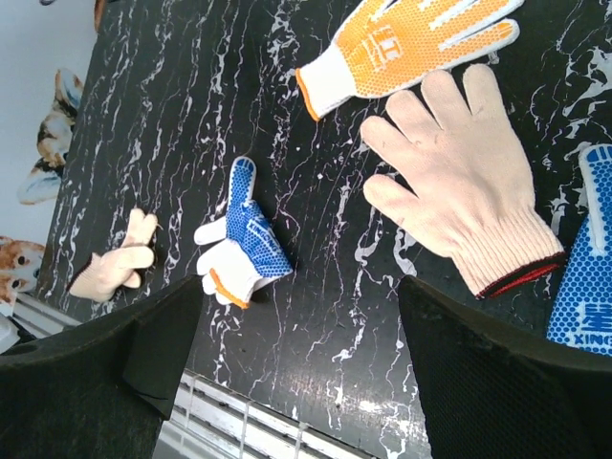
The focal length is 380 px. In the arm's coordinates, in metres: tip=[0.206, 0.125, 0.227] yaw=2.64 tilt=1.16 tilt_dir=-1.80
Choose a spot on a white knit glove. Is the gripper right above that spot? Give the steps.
White knit glove: at (459, 183)
Where the gripper would land: (435, 300)
Gap right in the image ≈ 0.030 m
Gap up in the image ≈ 0.101 m
Image right, in the arm's axes = (cos(yaw), sin(yaw)) = (cos(2.64), sin(2.64)) = (-0.877, 0.481)
Image up, in the arm's axes = (-sin(yaw), cos(yaw)) = (-0.481, -0.877)
Move = gap right * image right + gap up * image up = 0.030 * (-0.877, 0.481) + 0.101 * (-0.481, -0.877) = (-0.075, -0.074) m
Target = tip + move = (0.206, 0.125) + (-0.075, -0.074) = (0.131, 0.051) m
Distance to move = sqrt((-0.075)^2 + (-0.074)^2) = 0.105 m
Lined up (within 0.02 m)? 0.105 >= 0.02, so no
